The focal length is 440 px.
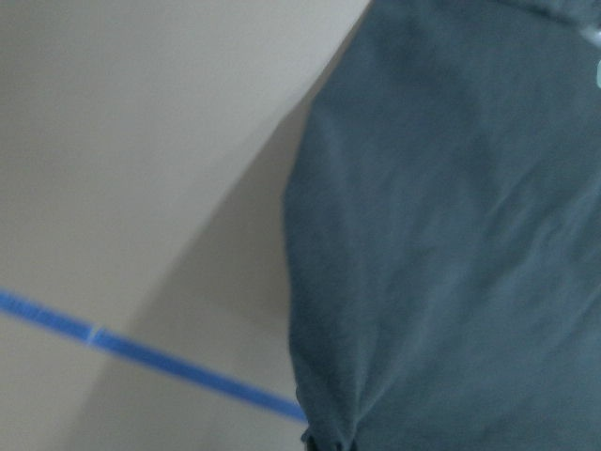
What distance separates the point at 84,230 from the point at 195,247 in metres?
0.06

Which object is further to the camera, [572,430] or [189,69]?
[572,430]

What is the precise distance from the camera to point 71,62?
0.765 feet

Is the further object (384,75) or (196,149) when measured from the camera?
(384,75)

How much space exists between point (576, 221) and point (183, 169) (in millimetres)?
310

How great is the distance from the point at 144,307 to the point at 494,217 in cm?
25.0

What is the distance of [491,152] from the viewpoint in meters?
0.32

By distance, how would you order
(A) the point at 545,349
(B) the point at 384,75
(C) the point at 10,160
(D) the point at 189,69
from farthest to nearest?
1. (A) the point at 545,349
2. (B) the point at 384,75
3. (D) the point at 189,69
4. (C) the point at 10,160

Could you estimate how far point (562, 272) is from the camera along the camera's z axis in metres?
0.35

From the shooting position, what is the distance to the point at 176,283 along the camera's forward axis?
254mm

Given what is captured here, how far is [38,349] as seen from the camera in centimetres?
23.1

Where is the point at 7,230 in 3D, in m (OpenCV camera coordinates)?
(-0.151, 0.001, 0.225)

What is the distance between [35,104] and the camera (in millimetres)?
228

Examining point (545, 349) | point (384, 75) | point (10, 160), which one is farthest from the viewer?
point (545, 349)

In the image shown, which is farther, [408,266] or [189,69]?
[408,266]

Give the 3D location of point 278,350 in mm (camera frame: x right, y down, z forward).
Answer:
(-14, 77, 275)

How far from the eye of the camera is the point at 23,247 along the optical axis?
0.23m

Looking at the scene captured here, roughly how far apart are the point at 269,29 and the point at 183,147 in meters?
0.09

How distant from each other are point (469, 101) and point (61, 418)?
0.33m

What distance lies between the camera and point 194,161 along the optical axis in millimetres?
256

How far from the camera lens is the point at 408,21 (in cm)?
30.0

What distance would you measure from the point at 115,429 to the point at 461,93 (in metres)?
0.31

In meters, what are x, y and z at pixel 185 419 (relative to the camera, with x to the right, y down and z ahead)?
(-0.068, 0.113, 0.257)
